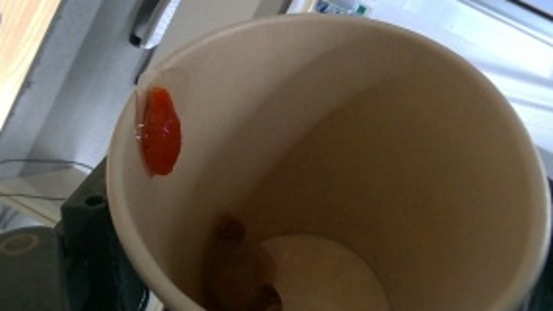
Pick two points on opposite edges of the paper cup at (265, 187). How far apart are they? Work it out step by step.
Physical size ≈ 7.0 cm
Edge pixels: (109, 187), (546, 187)
Apparent size = 546 − 109 = 437 px
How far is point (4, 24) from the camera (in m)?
0.361
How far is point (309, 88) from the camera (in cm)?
10.9
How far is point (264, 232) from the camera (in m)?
0.150
